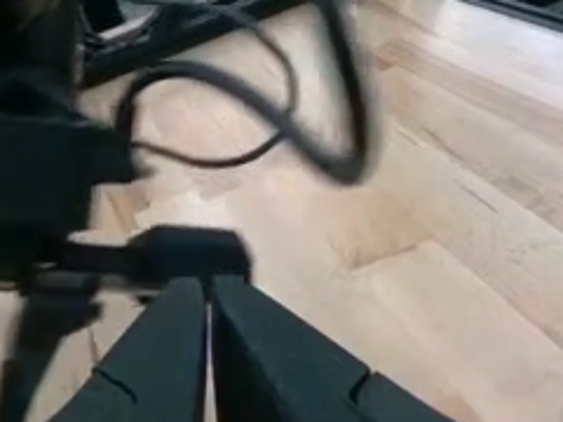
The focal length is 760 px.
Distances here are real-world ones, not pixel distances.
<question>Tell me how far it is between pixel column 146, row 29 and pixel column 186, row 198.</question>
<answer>325mm</answer>
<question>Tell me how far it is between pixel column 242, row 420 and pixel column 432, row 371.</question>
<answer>248mm</answer>
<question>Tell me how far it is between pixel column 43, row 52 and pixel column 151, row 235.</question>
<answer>79mm</answer>
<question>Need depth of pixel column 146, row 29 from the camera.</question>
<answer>755mm</answer>
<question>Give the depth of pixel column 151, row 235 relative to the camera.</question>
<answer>286mm</answer>
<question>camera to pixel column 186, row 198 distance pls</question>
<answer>493mm</answer>
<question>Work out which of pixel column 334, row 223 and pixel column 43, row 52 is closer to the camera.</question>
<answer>Pixel column 43, row 52</answer>
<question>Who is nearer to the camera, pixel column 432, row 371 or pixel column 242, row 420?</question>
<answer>Pixel column 242, row 420</answer>
